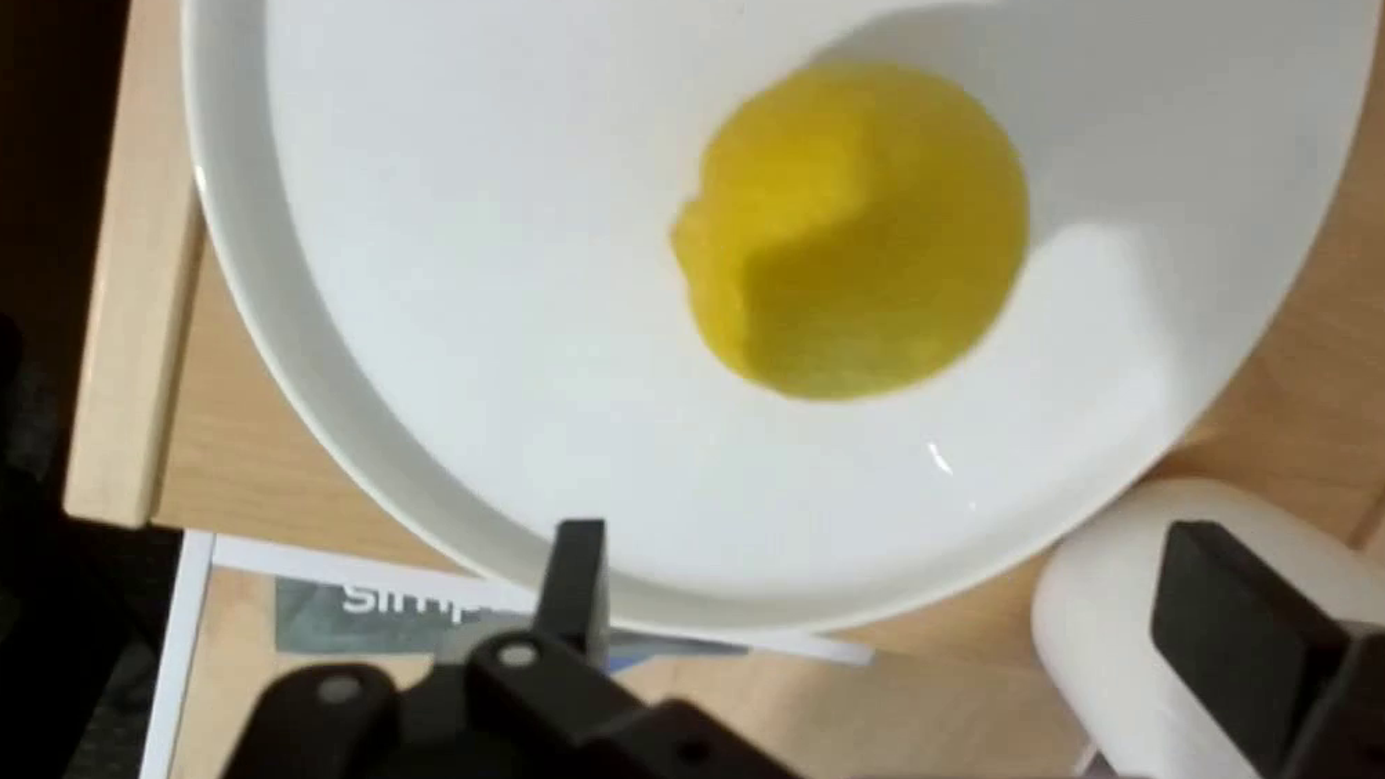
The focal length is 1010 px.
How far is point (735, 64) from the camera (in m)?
0.219
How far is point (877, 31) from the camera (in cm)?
22.1
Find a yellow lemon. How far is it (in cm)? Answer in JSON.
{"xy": [855, 221], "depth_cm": 20.3}
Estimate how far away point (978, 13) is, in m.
0.223
